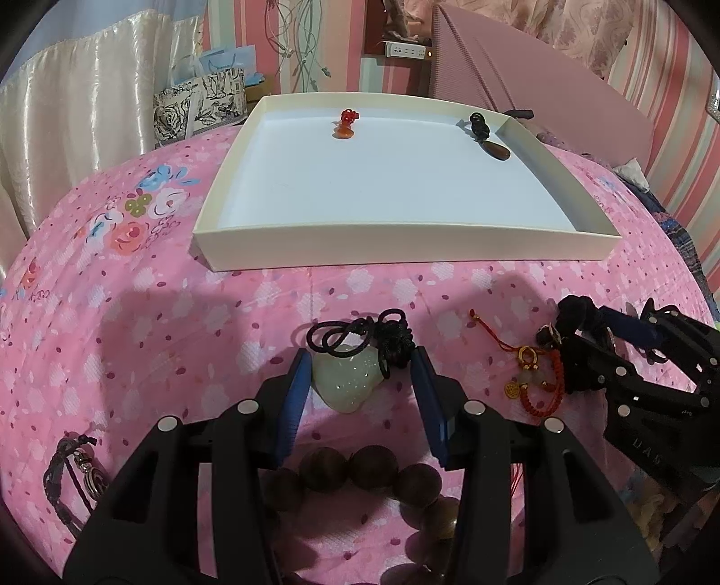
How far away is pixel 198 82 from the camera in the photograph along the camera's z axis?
407 mm

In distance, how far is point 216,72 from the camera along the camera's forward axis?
41.0cm

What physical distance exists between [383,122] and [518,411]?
0.313 m

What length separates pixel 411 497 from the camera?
0.083 m

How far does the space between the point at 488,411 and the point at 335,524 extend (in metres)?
0.078

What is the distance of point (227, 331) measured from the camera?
0.131m

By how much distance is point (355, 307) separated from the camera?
146 mm

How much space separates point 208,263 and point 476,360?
0.158 meters

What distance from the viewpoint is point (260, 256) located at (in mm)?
146

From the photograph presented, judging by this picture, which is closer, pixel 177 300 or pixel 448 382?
pixel 448 382

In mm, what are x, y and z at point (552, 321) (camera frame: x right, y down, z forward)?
(124, 23, 147)

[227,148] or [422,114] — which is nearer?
[227,148]

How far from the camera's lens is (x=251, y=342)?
0.129 m

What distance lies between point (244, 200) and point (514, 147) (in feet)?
1.084

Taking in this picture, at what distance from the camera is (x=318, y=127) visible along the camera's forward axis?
0.267 metres

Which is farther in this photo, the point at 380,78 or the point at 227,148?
the point at 380,78

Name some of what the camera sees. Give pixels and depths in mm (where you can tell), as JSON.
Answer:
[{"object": "white tray", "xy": [405, 234], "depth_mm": 143}, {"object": "pale green stone pendant", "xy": [346, 375], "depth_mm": 119}, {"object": "dark cord bracelet", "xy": [72, 472]}, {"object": "brown pendant", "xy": [492, 146], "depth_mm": 268}, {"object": "brown bead bracelet", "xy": [351, 468]}, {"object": "red pendant", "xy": [345, 123], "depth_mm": 262}]

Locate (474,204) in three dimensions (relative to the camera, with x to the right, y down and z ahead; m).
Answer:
(0.095, -0.068, 0.209)
